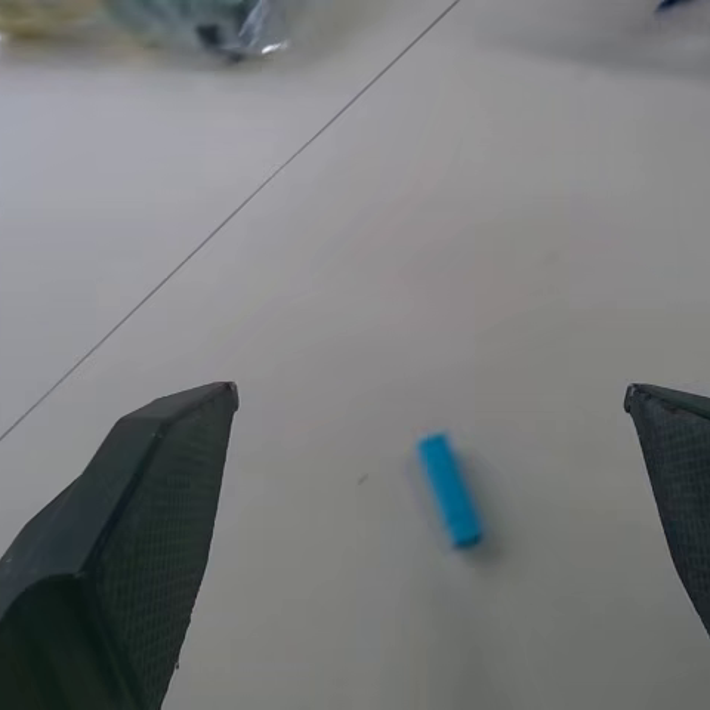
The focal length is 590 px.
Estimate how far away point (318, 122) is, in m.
0.30
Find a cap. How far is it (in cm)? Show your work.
Location: (447, 490)
Endpoints: (430, 437), (471, 546)
Apparent span = √((471 - 430)² + (546 - 437)²) = 116 px
Real span ≈ 3.3 cm
Depth = focal length · real span / apparent span = 590 · 3.3 / 116 = 16.8 cm
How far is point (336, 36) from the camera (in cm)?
35.1
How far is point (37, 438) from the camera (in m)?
0.22
